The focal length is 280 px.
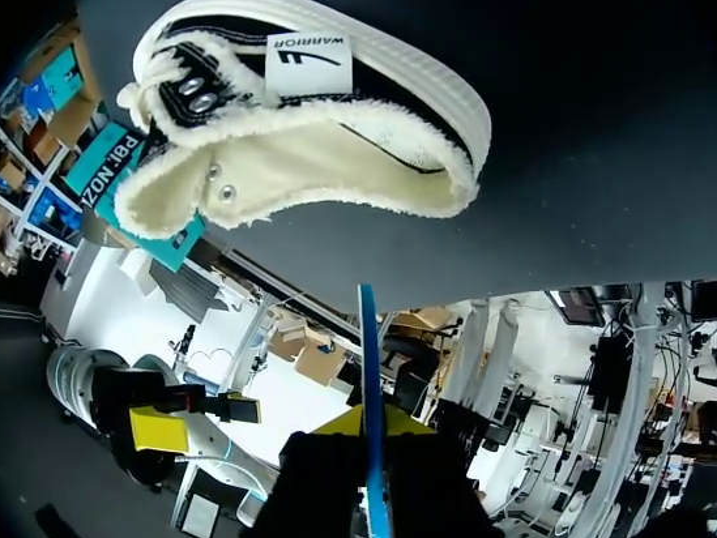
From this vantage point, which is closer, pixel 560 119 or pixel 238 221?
pixel 560 119

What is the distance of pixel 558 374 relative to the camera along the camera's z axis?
2132 millimetres

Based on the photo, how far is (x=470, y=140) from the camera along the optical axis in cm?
10.8

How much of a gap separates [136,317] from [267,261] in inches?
122.10

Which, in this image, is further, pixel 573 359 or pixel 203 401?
pixel 573 359

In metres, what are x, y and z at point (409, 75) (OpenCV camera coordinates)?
(0.021, -0.086, 0.097)

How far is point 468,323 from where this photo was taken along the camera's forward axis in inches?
68.09

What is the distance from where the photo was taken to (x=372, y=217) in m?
0.265

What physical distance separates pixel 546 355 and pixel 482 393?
3.487 feet

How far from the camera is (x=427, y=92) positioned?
99mm

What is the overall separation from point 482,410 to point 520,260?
5.334 ft

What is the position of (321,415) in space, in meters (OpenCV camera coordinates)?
(-0.457, 1.750, 2.941)

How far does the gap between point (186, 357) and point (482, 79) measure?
6.608 feet

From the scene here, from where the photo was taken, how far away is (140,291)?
2547 millimetres

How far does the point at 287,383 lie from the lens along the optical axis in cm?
287.9

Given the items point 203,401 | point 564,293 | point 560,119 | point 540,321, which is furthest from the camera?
point 540,321

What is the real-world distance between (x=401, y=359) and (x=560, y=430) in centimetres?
304.6

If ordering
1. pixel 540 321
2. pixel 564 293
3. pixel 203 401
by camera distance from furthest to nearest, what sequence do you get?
pixel 540 321, pixel 564 293, pixel 203 401

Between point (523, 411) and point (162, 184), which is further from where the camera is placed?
point (523, 411)

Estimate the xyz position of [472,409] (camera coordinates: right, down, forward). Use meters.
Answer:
(0.706, 0.856, 1.433)

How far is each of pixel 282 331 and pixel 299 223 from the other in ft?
4.391

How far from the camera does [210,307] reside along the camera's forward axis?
283.4cm

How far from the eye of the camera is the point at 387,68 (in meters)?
0.096
